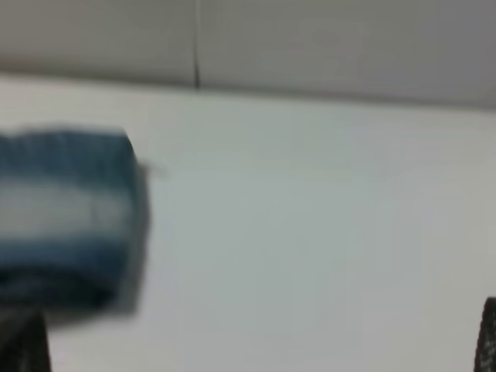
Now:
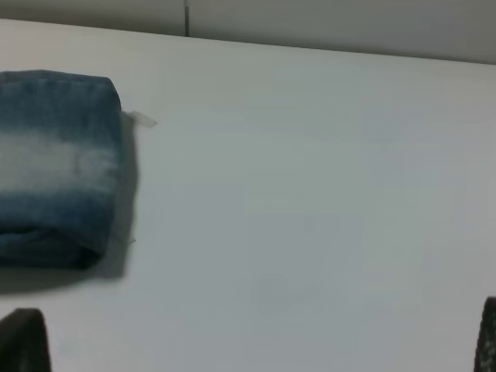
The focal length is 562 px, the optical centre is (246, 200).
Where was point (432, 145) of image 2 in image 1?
[431, 187]
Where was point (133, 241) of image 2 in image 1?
[146, 280]
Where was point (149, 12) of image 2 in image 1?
[161, 70]
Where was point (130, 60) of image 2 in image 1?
[144, 114]
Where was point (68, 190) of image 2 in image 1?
[84, 234]
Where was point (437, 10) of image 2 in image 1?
[431, 61]
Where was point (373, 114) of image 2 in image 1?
[373, 159]
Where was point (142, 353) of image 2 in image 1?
out of view
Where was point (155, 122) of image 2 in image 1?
[167, 170]
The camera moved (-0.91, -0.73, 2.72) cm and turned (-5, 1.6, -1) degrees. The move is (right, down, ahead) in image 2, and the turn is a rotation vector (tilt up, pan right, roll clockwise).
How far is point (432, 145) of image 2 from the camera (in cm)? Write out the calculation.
In image 1: (431, 187)
Lens distortion: small
Corrected for the turn = (431, 187) rotated by (5, -1.6, 1) degrees = (415, 141)
Shift in x = 415 - 432 = -17 px
Pixels from centre = 415 - 246 = 169 px
Depth = (focal length * move right - pixels from centre * move ahead) / shift = (562 * (-0.91) - 169 * 2.72) / (-17) = (-511.42 - 459.68) / (-17) = -971.1 / (-17) = 57.1 cm
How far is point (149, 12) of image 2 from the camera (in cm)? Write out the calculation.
In image 1: (161, 70)
Lens distortion: small
Corrected for the turn = (161, 70) rotated by (5, -1.6, 1) degrees = (145, 15)
Shift in x = 145 - 149 = -4 px, too small to triangulate
Depth by eye ≈ 67.8 cm
